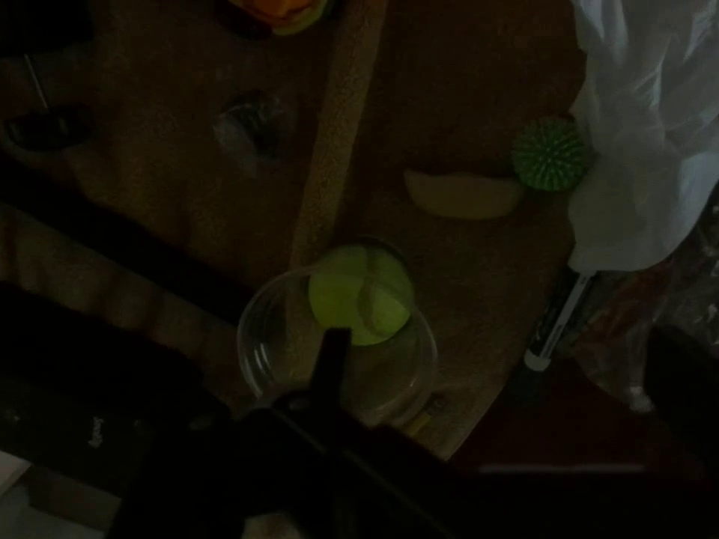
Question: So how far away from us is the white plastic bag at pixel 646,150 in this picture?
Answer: 24.8 cm.

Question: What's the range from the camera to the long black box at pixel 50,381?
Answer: 35.9 cm.

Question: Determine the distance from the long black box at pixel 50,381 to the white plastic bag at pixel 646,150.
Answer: 36.7 cm.

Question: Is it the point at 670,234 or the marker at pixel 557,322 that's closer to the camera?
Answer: The point at 670,234.

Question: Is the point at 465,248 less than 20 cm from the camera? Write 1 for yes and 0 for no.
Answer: 0

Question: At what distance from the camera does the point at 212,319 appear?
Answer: 39.3 cm.

